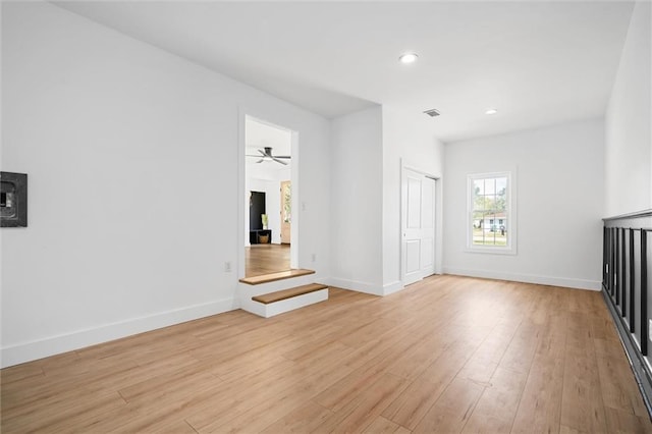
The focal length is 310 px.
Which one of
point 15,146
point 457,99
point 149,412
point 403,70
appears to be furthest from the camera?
point 457,99

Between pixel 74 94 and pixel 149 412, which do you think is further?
pixel 74 94

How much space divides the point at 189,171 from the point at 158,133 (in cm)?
47

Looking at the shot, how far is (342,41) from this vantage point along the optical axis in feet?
9.54

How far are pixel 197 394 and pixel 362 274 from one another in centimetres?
317

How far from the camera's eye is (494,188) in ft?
19.7

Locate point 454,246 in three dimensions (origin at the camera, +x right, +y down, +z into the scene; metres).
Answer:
(2.66, 0.60, 6.40)

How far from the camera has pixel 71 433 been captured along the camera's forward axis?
1.59 meters

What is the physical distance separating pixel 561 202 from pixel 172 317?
608 centimetres

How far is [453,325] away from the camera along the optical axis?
10.7ft

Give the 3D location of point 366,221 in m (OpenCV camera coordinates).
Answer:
(0.62, 0.07, 4.75)

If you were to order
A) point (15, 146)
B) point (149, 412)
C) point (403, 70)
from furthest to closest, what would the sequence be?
point (403, 70), point (15, 146), point (149, 412)

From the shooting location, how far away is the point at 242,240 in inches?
150

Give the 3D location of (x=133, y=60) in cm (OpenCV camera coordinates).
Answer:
(-182, -149, 295)

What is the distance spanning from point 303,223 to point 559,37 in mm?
3589

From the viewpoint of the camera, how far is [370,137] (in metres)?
4.73

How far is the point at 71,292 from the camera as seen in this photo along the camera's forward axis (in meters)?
2.57

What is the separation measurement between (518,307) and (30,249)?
5.05 m

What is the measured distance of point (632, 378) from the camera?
2148 mm

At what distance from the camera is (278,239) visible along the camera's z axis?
12055 millimetres

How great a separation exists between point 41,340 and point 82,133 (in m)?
1.69

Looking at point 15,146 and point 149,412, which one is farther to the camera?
point 15,146

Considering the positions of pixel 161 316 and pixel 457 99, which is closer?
pixel 161 316
